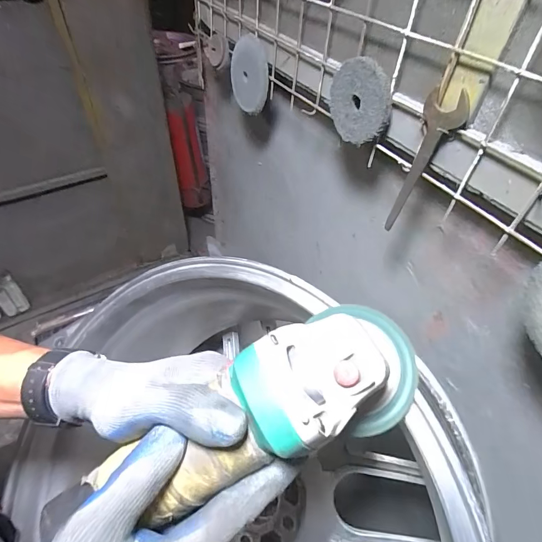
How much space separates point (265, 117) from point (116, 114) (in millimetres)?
696

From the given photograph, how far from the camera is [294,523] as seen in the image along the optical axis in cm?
43.8

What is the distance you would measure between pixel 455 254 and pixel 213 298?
289 mm

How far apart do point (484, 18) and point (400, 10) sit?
98 millimetres

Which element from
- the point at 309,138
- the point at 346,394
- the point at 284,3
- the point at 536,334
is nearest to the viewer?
the point at 346,394

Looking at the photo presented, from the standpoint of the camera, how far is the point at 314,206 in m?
0.606

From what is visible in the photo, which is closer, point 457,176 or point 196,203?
point 457,176

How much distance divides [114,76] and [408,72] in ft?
3.282

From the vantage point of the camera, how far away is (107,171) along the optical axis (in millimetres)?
1212

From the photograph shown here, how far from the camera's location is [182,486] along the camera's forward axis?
0.701ft

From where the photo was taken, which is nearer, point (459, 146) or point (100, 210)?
point (459, 146)

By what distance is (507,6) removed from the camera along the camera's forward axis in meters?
0.243

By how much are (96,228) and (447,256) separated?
1259mm

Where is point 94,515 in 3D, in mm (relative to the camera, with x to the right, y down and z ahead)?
(-92, 126, 192)

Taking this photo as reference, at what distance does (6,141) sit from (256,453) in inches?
48.00

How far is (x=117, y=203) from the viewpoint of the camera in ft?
4.252

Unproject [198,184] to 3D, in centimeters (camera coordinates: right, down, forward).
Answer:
(-30.5, -36.7, 145.8)

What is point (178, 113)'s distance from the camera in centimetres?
122.0

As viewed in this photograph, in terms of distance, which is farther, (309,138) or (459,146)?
(309,138)

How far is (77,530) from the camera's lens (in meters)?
0.192

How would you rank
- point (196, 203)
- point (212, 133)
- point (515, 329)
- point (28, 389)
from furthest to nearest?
point (196, 203) > point (212, 133) > point (515, 329) > point (28, 389)

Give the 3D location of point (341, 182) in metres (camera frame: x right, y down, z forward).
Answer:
(0.106, -0.136, 0.530)

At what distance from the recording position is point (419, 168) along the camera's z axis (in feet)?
1.128
